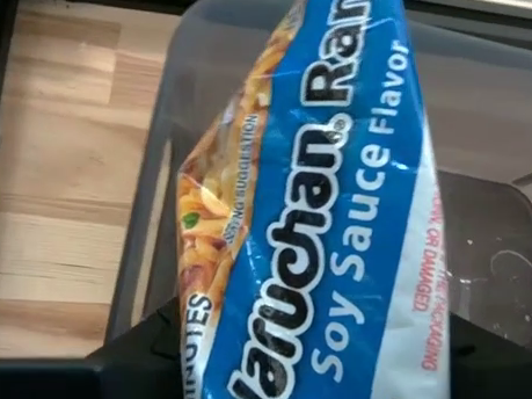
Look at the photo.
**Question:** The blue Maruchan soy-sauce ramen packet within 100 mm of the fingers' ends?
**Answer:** Yep.

